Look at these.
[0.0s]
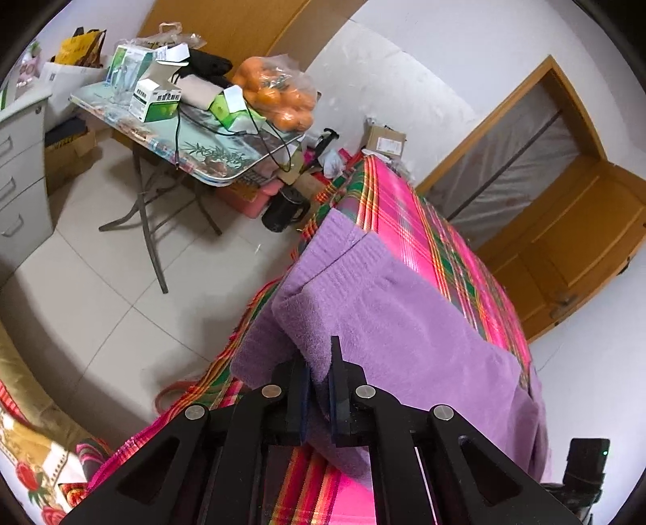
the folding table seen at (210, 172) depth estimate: 37.2 cm.
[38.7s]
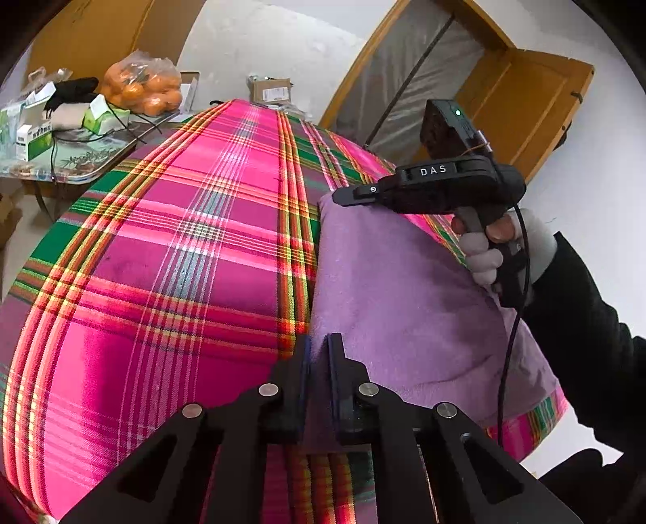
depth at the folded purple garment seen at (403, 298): 17.6 cm.
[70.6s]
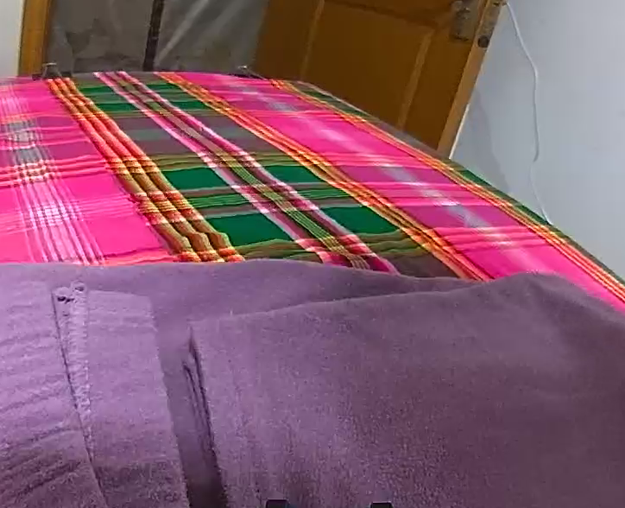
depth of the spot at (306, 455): 13.7 cm.
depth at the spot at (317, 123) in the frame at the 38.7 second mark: 126.5 cm.
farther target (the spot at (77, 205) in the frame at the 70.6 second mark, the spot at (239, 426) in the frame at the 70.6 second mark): The spot at (77, 205) in the frame at the 70.6 second mark.
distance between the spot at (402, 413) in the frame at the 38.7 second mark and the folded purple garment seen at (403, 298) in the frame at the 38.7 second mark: 11.8 cm.
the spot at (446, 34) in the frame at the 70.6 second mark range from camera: 103.0 cm.
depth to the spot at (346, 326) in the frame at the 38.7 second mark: 13.8 cm.
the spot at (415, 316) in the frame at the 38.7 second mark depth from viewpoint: 17.0 cm.
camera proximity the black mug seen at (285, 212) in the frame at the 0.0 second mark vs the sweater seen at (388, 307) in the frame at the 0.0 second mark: The sweater.
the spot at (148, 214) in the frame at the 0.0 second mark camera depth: 85.5 cm.
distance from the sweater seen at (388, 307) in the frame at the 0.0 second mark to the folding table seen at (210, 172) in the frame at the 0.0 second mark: 37.3 cm.
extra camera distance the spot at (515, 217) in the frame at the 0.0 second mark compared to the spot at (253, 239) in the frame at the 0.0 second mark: 34.3 cm.
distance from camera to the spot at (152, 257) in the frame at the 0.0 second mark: 71.1 cm.
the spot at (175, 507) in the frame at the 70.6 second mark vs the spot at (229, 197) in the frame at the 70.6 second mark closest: The spot at (175, 507) in the frame at the 70.6 second mark.
